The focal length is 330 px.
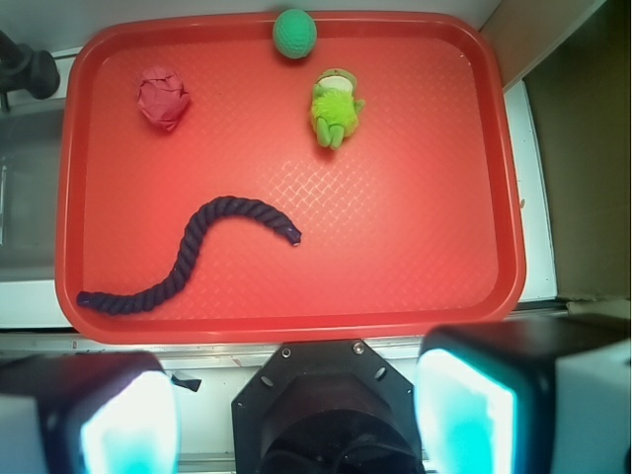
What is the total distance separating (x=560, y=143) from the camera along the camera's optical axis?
284 mm

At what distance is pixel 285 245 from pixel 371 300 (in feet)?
0.293

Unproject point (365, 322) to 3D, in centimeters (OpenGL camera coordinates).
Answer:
(5.5, -6.7, -27.2)

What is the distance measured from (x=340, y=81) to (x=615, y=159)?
0.765ft

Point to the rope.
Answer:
(189,252)

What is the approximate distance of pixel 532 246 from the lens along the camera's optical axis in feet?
0.983

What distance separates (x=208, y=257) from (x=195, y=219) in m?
0.034

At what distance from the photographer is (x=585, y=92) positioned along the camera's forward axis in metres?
0.250

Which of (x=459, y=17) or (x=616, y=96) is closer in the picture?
(x=616, y=96)

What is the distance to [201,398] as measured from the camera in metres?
0.271

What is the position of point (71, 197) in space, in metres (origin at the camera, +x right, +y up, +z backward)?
(-0.198, 0.038, -0.272)

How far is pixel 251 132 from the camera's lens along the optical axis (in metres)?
0.293

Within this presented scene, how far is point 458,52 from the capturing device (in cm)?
30.9

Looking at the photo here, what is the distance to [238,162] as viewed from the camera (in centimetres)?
29.0

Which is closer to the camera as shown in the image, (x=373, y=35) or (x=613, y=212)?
(x=613, y=212)

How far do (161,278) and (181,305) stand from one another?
29 mm

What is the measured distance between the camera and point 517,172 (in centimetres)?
30.6
